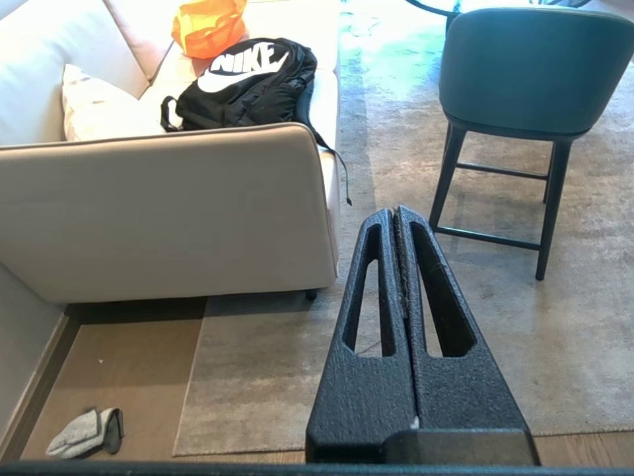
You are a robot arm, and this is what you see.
Which sits in front relative to the camera, the floor at (127,370) or the point at (564,164)?
Answer: point at (564,164)
Seen from the camera, which is farther off, the point at (57,387) or the point at (230,219)?
Answer: point at (57,387)
Estimate depth: the point at (421,154). Measure in metres.
Answer: 1.773
Please give distance of the floor at (127,370) from the sofa at (134,211). Measure in metres.
Answer: 0.554
How far apart are the point at (57,387) and the point at (19,162) in real space, point to point? Measure in metres.
Answer: 0.715
Find out if the sofa at (134,211) is farther than 0.5 m from the camera
Write 1 for yes and 0 for no.
Answer: 1
What depth would a depth sensor at the camera report for the point at (62,95)? Measure in metres.
Answer: 1.164
